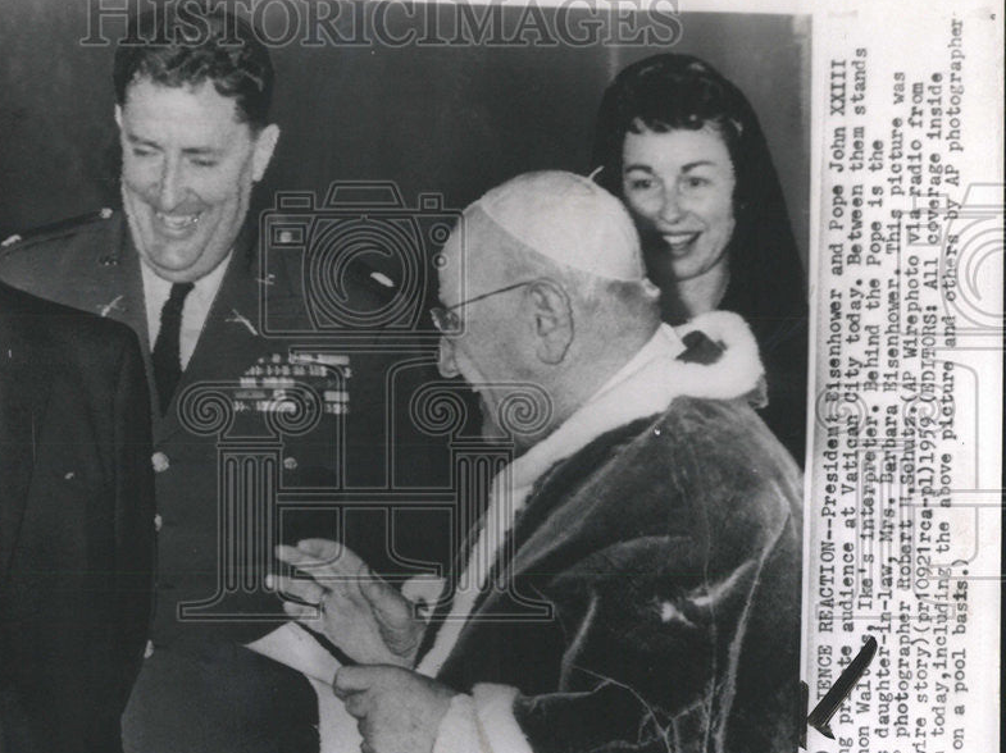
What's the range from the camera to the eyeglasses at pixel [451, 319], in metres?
1.68 metres
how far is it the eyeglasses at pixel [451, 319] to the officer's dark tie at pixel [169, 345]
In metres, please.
0.28 metres
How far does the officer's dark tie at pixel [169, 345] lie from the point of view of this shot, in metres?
1.68 metres
